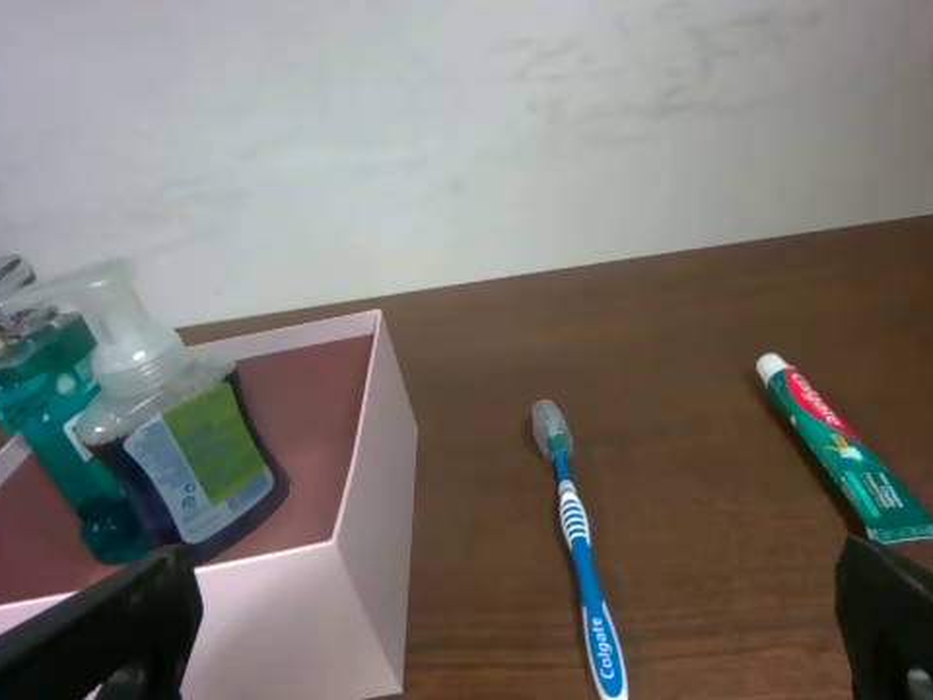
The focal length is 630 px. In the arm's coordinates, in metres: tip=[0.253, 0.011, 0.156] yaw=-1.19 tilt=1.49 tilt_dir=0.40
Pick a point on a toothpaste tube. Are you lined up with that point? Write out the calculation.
Toothpaste tube: pixel (897, 518)
Where the gripper would land, going straight down: below the picture
Offset right in the picture ≈ 0.152 m
Offset up in the picture ≈ 0.144 m
Picture right, in the arm's axes = (cos(yaw), sin(yaw)) = (cos(-1.19), sin(-1.19)) = (0.372, -0.928)
Picture up, in the arm's axes = (-sin(yaw), cos(yaw)) = (0.928, 0.372)
Move = offset right × picture right + offset up × picture up = 0.152 × (0.372, -0.928) + 0.144 × (0.928, 0.372) = (0.190, -0.087) m
Target = tip + move = (0.253, 0.011) + (0.190, -0.087) = (0.443, -0.076) m
Length of the move = √(0.190² + (-0.087)²) = 0.209 m
Lined up (within 0.02 m)? 0.209 ≥ 0.02, so no
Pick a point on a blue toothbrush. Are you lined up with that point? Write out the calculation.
Blue toothbrush: pixel (554, 438)
Where the gripper would land, going straight down: below the picture
Offset right in the picture ≈ 0.004 m
Offset up in the picture ≈ 0.227 m
Picture right, in the arm's axes = (cos(yaw), sin(yaw)) = (cos(-1.19), sin(-1.19)) = (0.372, -0.928)
Picture up, in the arm's axes = (-sin(yaw), cos(yaw)) = (0.928, 0.372)
Move = offset right × picture right + offset up × picture up = 0.004 × (0.372, -0.928) + 0.227 × (0.928, 0.372) = (0.212, 0.081) m
Target = tip + move = (0.253, 0.011) + (0.212, 0.081) = (0.465, 0.092) m
Length of the move = √(0.212² + 0.081²) = 0.227 m
Lined up (within 0.02 m)? 0.227 ≥ 0.02, so no
